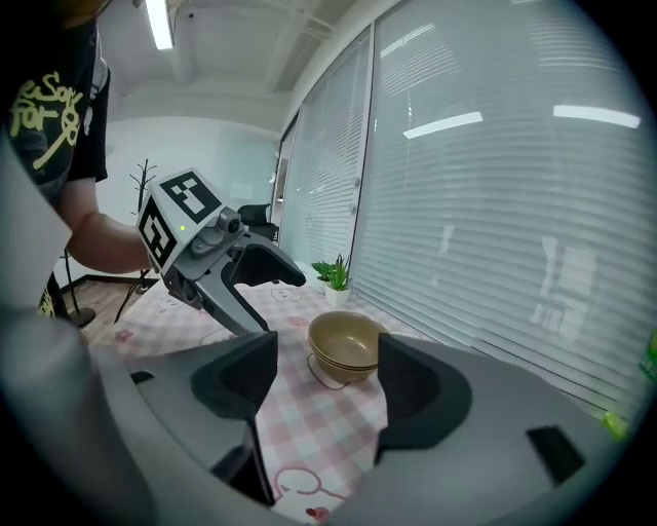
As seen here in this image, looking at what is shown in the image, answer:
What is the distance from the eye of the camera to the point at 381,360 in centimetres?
8.1

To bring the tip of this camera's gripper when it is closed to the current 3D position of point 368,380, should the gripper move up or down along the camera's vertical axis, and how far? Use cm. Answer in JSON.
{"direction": "down", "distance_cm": 11.5}

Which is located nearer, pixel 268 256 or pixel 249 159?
pixel 268 256

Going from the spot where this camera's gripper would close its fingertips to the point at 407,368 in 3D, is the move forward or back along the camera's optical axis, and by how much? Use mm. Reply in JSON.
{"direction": "back", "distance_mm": 49}

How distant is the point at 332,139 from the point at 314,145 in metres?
0.246

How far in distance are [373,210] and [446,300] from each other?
336mm

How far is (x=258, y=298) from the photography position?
1.221 ft

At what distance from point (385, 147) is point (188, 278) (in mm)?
579

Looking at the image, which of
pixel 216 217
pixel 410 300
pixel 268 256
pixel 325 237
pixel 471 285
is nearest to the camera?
pixel 216 217

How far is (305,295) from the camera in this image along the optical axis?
1.432 feet

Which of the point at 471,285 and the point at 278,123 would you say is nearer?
the point at 471,285

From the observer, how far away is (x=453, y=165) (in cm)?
26.1

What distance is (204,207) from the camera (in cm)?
12.5

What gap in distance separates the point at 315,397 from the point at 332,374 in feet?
0.114

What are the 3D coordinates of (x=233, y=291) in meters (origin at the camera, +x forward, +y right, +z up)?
(0.132, -0.092, -0.031)

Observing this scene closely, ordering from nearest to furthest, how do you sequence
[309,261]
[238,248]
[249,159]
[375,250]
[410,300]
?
[238,248] < [410,300] < [375,250] < [309,261] < [249,159]

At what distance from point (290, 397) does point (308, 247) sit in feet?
2.560

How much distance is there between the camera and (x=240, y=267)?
0.206 m

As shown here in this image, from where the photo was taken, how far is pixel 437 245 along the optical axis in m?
0.310

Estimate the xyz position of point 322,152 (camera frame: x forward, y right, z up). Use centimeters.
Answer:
(77.7, -3.9, 60.8)

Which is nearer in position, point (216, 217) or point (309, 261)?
point (216, 217)

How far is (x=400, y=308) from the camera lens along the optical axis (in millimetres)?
388

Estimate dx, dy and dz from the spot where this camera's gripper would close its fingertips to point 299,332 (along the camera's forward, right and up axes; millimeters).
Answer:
(164, -50, -84)

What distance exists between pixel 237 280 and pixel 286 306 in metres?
0.165

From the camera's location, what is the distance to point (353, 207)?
1.679 ft

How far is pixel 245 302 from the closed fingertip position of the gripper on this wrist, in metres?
0.080

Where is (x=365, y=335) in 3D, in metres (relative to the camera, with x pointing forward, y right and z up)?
(0.238, 0.060, -0.127)
